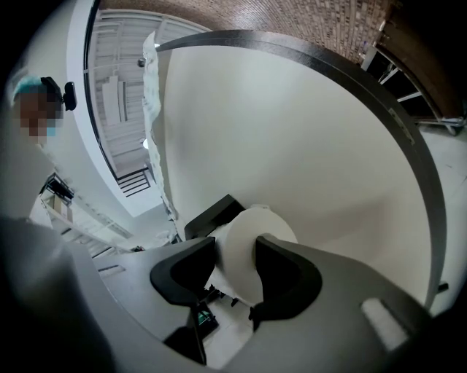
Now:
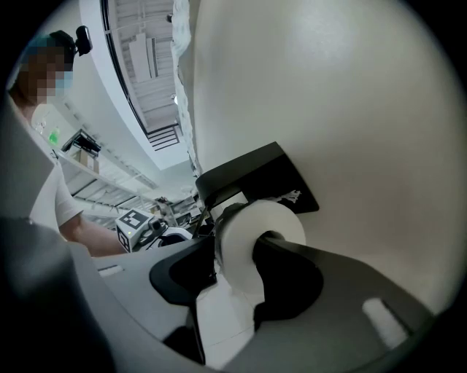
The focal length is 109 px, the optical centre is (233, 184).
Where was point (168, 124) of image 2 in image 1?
[138, 168]
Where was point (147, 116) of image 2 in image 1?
[116, 160]
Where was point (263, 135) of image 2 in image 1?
[220, 191]
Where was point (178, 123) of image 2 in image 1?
[148, 167]
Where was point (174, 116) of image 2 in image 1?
[143, 159]
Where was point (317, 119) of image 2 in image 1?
[244, 183]
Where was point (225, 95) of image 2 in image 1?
[191, 161]
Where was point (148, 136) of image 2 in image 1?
[118, 182]
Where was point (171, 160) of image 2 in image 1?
[143, 206]
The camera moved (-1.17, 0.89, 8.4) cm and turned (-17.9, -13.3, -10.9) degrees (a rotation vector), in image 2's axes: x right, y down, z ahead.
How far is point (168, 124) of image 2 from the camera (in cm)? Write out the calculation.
Same point in image 1: (138, 168)
Lens distortion: too large to triangulate
Depth by eye ≈ 318.5 cm
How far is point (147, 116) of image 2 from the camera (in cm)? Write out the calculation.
Same point in image 1: (116, 160)
Lens distortion: too large to triangulate
Depth by eye ≈ 304.0 cm
